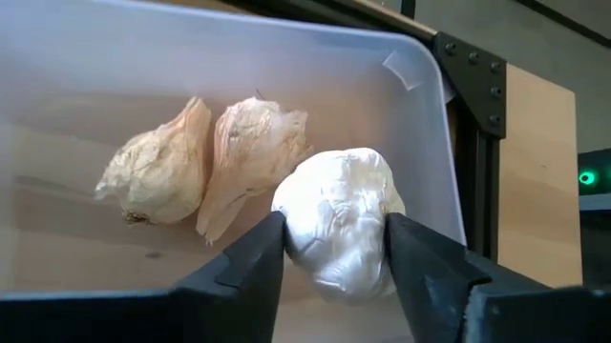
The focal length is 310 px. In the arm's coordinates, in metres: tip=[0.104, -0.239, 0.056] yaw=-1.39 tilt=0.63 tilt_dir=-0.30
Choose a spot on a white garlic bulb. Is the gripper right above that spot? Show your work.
White garlic bulb: pixel (339, 217)
Where the gripper would land: (341, 225)
Offset right in the image: about -0.006 m
Offset up in the image: about 0.002 m
Image right, in the arm's axes = (cos(yaw), sin(yaw)) = (cos(-1.39), sin(-1.39)) = (0.180, -0.984)
Image up, in the arm's axes = (-sin(yaw), cos(yaw)) = (0.984, 0.180)
Move = offset right * image right + offset up * image up = -0.006 * (0.180, -0.984) + 0.002 * (0.984, 0.180) = (0.001, 0.006) m
Target = tip + move = (0.104, -0.239) + (0.001, 0.006) = (0.105, -0.233) m
Length of the move = sqrt(0.001^2 + 0.006^2) = 0.006 m
Lined up (within 0.02 m)? 0.006 < 0.02, so yes
